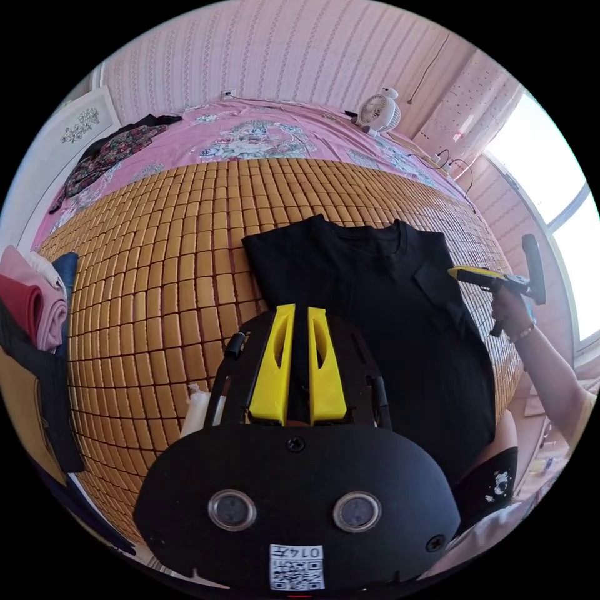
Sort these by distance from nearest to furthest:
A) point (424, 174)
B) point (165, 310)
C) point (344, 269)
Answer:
point (165, 310), point (344, 269), point (424, 174)

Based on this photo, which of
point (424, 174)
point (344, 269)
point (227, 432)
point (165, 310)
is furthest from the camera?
point (424, 174)

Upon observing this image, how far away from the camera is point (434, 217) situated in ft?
1.415

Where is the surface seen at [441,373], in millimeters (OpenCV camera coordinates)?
(251, 121, 246)

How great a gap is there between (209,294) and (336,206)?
0.292m

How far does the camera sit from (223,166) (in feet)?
1.043

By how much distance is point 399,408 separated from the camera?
0.213 m

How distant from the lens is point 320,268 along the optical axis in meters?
0.259

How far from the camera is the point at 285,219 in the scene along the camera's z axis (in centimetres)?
28.5

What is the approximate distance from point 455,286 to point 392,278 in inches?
8.48

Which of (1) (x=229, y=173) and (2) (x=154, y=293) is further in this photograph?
(1) (x=229, y=173)

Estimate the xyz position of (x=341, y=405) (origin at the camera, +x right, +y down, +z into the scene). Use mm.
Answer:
(15, 39, 63)

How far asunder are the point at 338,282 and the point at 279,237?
115 mm

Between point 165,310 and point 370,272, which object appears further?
point 370,272

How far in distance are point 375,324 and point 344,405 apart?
209 millimetres

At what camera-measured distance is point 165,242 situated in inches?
8.70

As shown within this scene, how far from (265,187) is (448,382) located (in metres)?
0.524

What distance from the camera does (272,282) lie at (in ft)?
0.759

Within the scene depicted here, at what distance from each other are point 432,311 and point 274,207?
1.166ft

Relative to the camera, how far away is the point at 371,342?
0.239m

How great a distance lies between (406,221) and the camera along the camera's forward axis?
37.2 centimetres

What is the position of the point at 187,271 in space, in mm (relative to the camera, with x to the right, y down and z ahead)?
(-162, -49, 214)

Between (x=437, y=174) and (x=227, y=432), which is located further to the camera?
(x=437, y=174)
